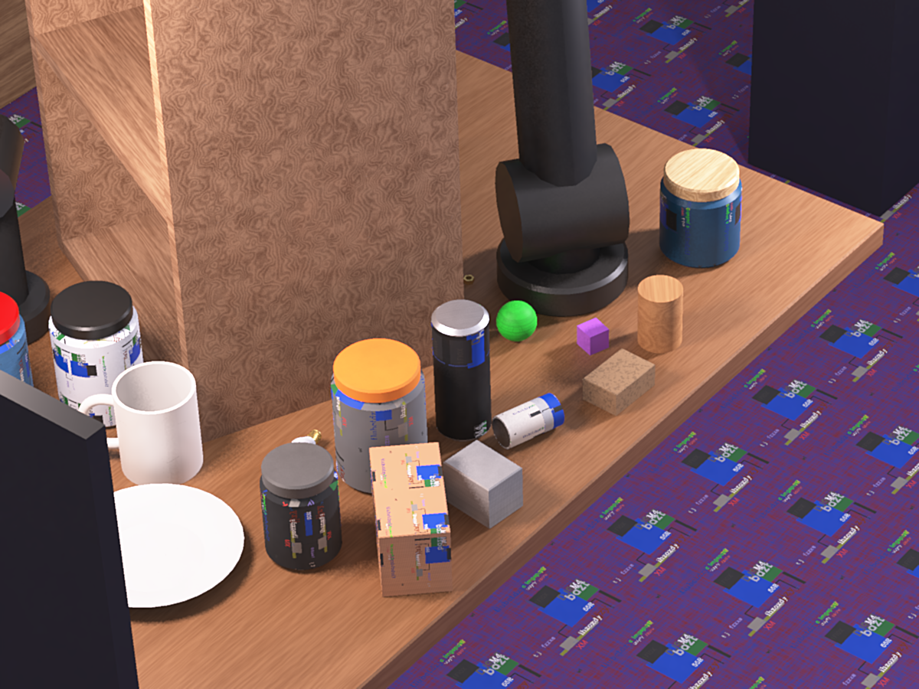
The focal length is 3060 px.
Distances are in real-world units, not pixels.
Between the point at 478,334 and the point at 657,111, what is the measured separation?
6.970 feet

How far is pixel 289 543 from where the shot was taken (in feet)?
8.936

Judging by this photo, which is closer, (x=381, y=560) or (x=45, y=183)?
(x=381, y=560)

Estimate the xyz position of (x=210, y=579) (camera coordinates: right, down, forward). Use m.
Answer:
(-0.222, 0.209, 2.720)

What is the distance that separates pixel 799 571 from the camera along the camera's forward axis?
4.024 metres

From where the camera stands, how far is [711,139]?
4.813 meters

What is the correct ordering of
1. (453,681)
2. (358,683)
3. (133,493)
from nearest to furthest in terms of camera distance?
(358,683)
(133,493)
(453,681)

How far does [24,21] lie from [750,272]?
2.116m

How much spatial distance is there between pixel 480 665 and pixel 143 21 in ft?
3.984

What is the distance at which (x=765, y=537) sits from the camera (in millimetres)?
4078

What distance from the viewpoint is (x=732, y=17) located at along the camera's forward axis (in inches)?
200.44

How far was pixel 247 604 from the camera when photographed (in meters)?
2.717

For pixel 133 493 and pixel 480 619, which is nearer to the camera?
pixel 133 493

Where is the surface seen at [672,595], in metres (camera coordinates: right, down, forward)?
(0.278, 0.328, 3.994)

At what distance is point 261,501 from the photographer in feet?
8.942

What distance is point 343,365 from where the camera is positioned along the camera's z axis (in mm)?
2780

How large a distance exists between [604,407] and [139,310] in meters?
0.480

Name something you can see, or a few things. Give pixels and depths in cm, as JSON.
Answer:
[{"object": "box", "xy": [618, 382], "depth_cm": 290.6}]
